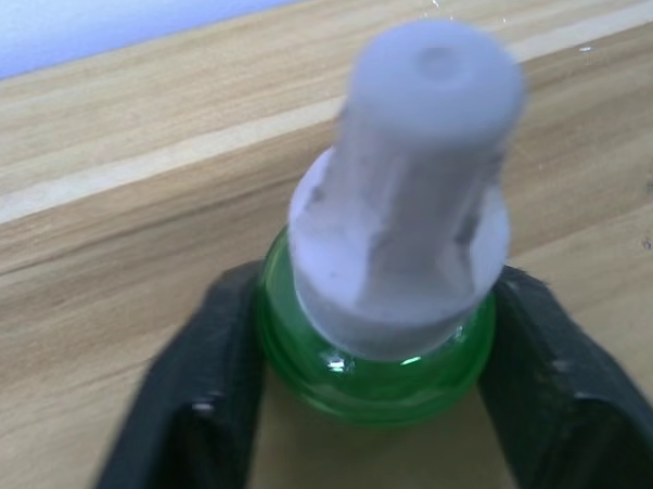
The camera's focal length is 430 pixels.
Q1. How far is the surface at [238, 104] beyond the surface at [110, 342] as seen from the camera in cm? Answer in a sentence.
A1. I'd say 3.6 centimetres.

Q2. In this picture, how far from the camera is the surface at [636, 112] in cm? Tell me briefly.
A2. 13.1 centimetres.

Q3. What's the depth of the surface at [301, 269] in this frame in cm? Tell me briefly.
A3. 5.9 centimetres from the camera.

